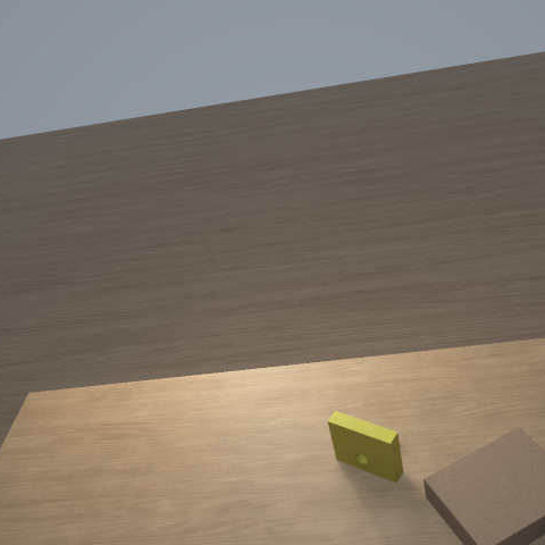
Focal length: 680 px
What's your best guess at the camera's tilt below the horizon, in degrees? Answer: 33
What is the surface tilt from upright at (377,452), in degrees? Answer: 0
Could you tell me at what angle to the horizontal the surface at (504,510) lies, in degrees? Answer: 0
